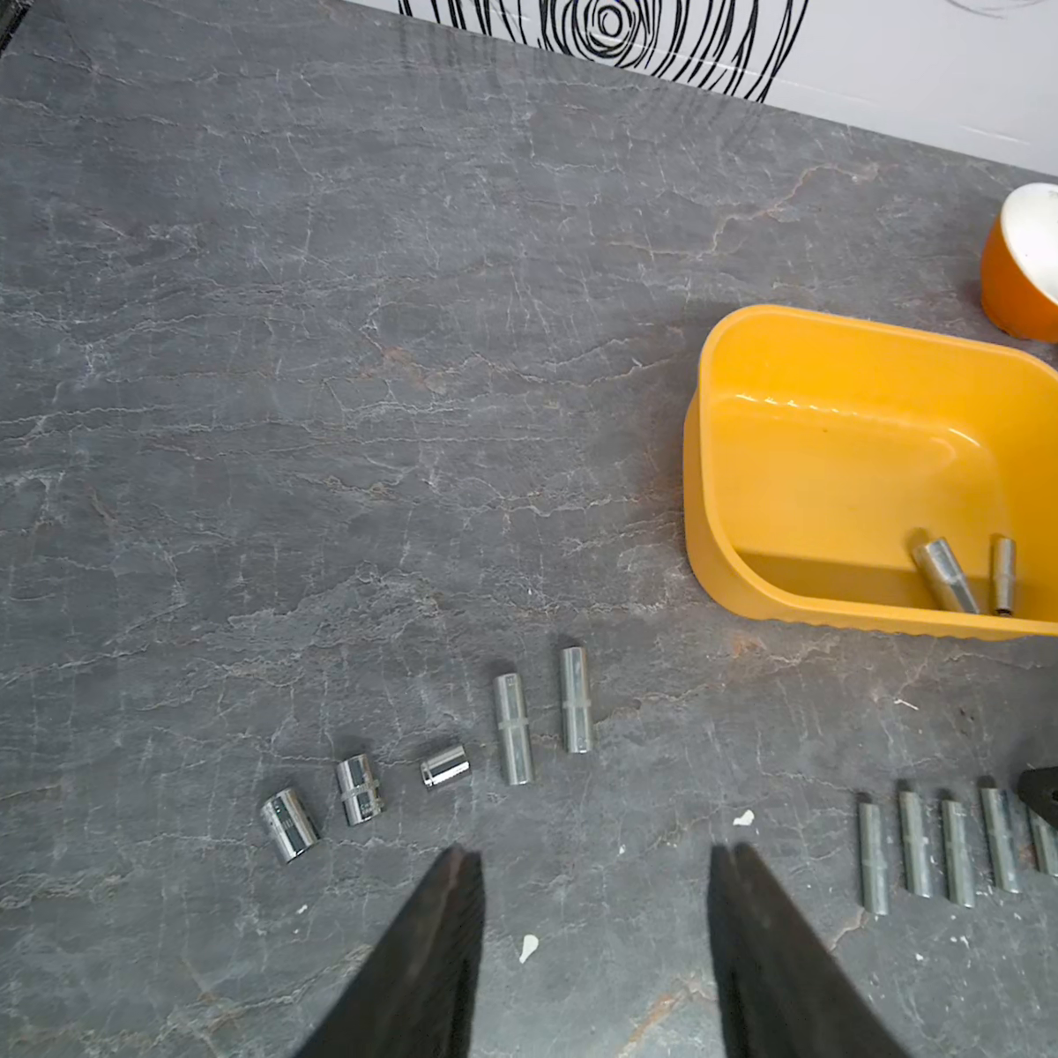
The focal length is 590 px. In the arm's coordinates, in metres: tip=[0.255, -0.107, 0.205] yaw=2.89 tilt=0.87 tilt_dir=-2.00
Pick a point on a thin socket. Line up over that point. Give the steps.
Thin socket: pixel (508, 689)
Where the gripper would land: (505, 817)
Error right in the picture ≈ -0.003 m
Error up in the picture ≈ 0.054 m
Picture right, in the arm's axes = (cos(yaw), sin(yaw)) = (cos(2.89), sin(2.89)) = (-0.969, 0.249)
Picture up, in the arm's axes = (-sin(yaw), cos(yaw)) = (-0.249, -0.969)
Move = error right · picture right + error up · picture up = -0.003 · (-0.969, 0.249) + 0.054 · (-0.249, -0.969) = (-0.011, -0.053) m
Goal = tip + move = (0.255, -0.107) + (-0.011, -0.053) = (0.244, -0.160) m
Distance to move = √((-0.011)² + (-0.053)²) = 0.054 m
Lined up before moving (within 0.02 m)? 0.054 ≥ 0.02, so no
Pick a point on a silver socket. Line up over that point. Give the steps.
Silver socket: pixel (285, 817)
Where the gripper would land: (505, 817)
Error right in the picture ≈ -0.093 m
Error up in the picture ≈ 0.002 m
Picture right, in the arm's axes = (cos(yaw), sin(yaw)) = (cos(2.89), sin(2.89)) = (-0.969, 0.249)
Picture up, in the arm's axes = (-sin(yaw), cos(yaw)) = (-0.249, -0.969)
Move = error right · picture right + error up · picture up = -0.093 · (-0.969, 0.249) + 0.002 · (-0.249, -0.969) = (0.090, -0.025) m
Goal = tip + move = (0.255, -0.107) + (0.090, -0.025) = (0.345, -0.132) m
Distance to move = √(0.090² + (-0.025)²) = 0.093 m
Lined up before moving (within 0.02 m)? 0.093 ≥ 0.02, so no
